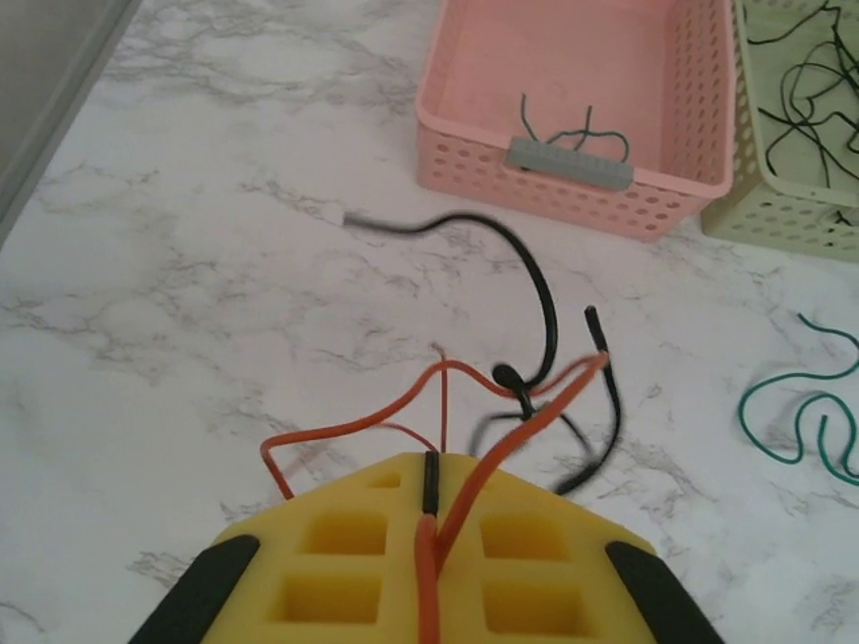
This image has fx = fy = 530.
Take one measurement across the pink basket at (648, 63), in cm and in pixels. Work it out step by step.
Actual size ~ 21.4 cm
Opposite edges: (419, 120), (733, 120)
Size in the image = 733 - 419 = 314 px
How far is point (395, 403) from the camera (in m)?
0.340
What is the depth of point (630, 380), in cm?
36.2
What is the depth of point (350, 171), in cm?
40.7
